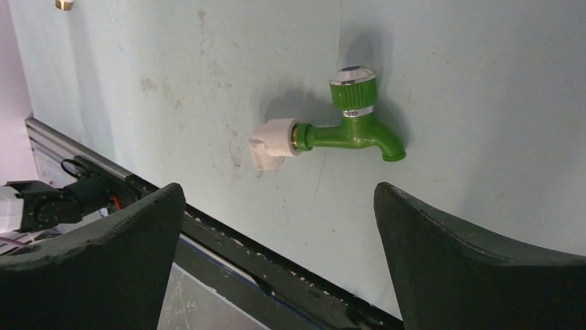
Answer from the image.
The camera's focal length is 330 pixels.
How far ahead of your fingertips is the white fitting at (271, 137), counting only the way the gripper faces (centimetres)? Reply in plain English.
Looking down the gripper's axis, the fingertips are behind the white fitting at (271, 137) by 13 cm.

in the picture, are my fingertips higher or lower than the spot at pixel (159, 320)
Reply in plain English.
The fingertips are higher in the picture.

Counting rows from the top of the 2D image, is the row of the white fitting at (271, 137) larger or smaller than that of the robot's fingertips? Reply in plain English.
The row number is smaller for the white fitting at (271, 137).

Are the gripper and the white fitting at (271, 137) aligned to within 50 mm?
no

